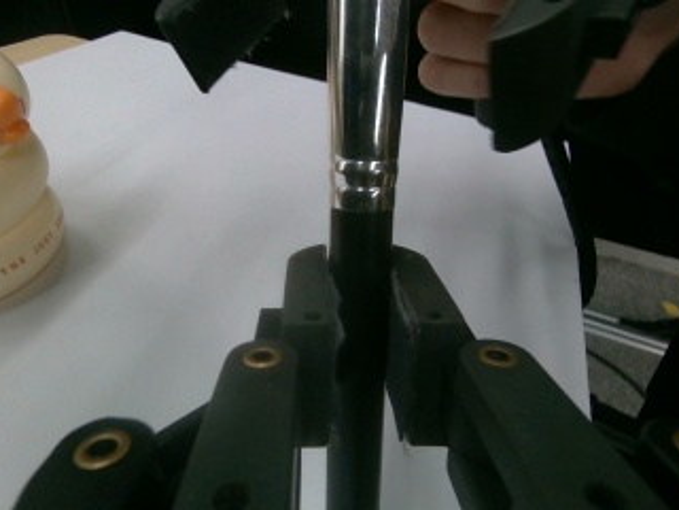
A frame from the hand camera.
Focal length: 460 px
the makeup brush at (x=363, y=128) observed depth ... 3 inches.
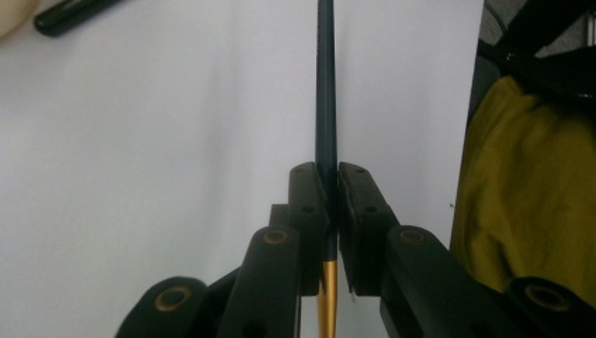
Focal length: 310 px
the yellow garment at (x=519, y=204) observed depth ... 10 inches.
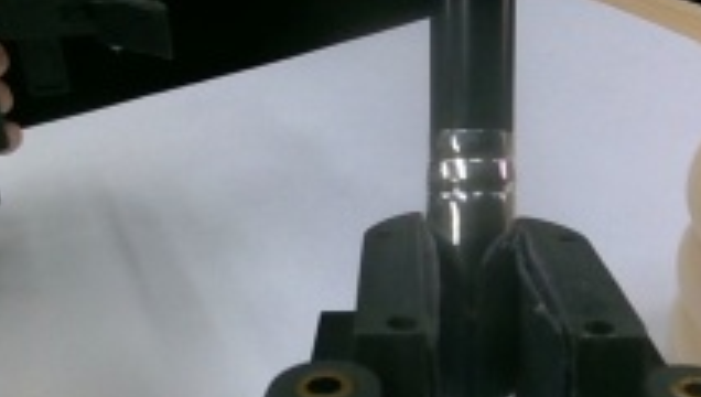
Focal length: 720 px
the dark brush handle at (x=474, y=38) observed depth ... 3 inches.
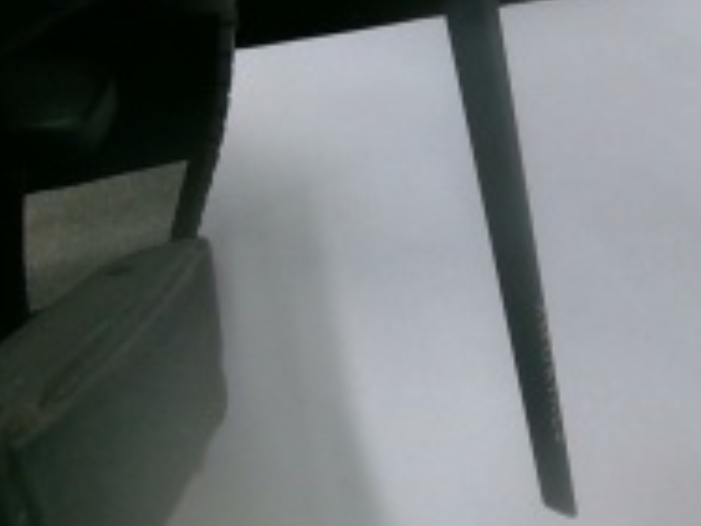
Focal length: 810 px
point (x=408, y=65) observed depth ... 19 inches.
